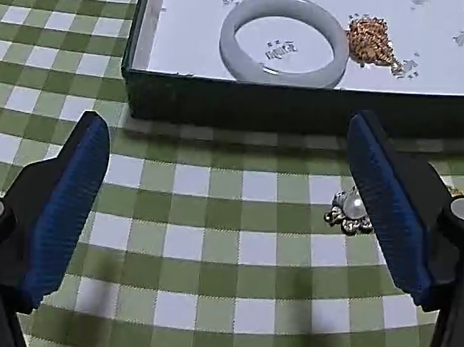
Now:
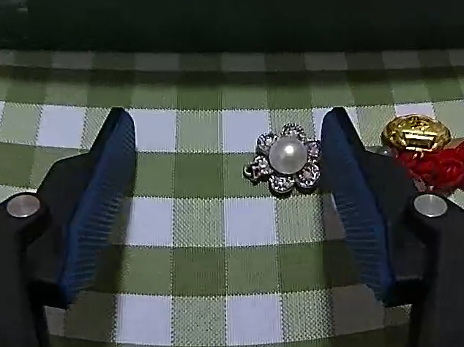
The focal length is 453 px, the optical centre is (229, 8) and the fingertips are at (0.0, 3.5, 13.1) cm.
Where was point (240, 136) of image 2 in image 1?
[321, 192]
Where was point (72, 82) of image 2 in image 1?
[198, 148]
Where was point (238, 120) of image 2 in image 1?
[319, 181]
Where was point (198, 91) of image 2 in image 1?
[292, 161]
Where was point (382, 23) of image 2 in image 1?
[418, 120]
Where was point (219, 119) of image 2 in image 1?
[307, 180]
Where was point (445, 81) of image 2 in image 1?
[461, 162]
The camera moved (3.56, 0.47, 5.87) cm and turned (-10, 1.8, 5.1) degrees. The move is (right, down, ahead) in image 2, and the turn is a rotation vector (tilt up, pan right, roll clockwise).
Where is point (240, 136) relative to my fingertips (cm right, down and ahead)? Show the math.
Same point in image 1: (321, 192)
Lens distortion: too large to triangulate
Depth by eye: about 13.3 cm
Right of the camera = (x - centre x) * depth / focal length = (240 - 229) * 13.3 / 453 = 0.3 cm
Down from the camera = (y - centre y) * depth / focal length = (136 - 8) * 13.3 / 453 = 3.8 cm
From the fingertips = (right, down, depth) - fingertips = (0.3, 3.8, 13.3) - (0.0, 3.5, 13.1) = (0.3, 0.3, 0.2) cm
Would the fingertips close on that exact spot? yes
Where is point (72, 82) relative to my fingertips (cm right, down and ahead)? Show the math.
Same point in image 1: (198, 148)
Lens distortion: small
Without the rotation = (198, 148) rotated by (10, -1.8, -5.1) degrees = (194, 68)
Disparity in x = 194 - 72 = 122 px
Pixels from centre = 194 - 229 = -35 px
Depth = (focal length * move right - pixels from centre * move ahead) / disparity = (453 * 3.56 - (-35) * 5.87) / 122 = (1612.68 - (-205.45)) / 122 = 1818.13 / 122 = 14.9 cm
Right of the camera: about -5.4 cm
Down from the camera: about 2.6 cm
From the fingertips = (right, down, depth) - fingertips = (-5.4, 2.6, 14.9) - (0.0, 3.5, 13.1) = (-5.4, -0.9, 1.8) cm
Would the fingertips close on that exact spot? no
